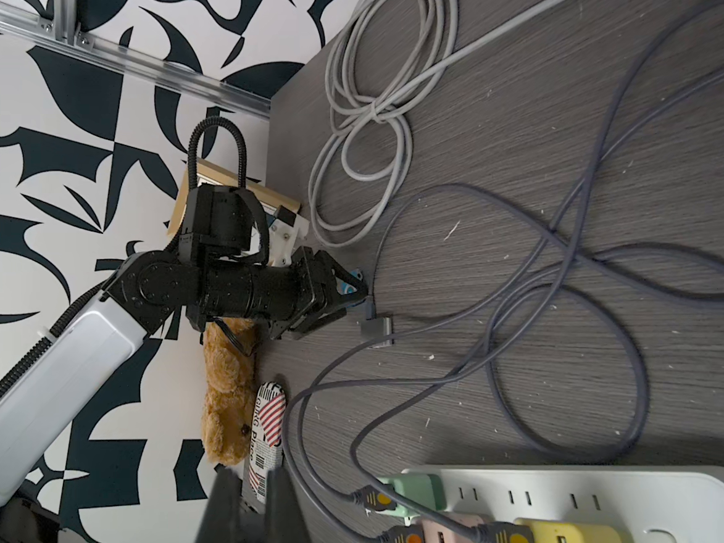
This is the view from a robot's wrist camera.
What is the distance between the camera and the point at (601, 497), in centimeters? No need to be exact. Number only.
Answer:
30
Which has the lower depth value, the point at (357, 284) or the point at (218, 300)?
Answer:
point at (218, 300)
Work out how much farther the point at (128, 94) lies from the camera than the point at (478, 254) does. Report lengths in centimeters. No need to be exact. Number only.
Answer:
27
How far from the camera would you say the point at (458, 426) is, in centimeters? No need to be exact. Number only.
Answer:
41
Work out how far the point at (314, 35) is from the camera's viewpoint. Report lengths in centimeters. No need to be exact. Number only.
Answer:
66
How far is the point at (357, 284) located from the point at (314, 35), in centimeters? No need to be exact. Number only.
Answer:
42
